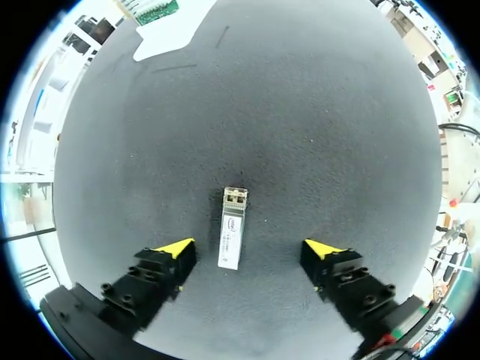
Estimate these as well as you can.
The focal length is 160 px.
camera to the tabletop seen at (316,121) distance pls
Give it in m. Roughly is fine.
0.10 m
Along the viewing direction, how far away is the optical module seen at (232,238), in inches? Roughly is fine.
4 in
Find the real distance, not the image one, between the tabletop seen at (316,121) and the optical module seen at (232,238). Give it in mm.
102 mm
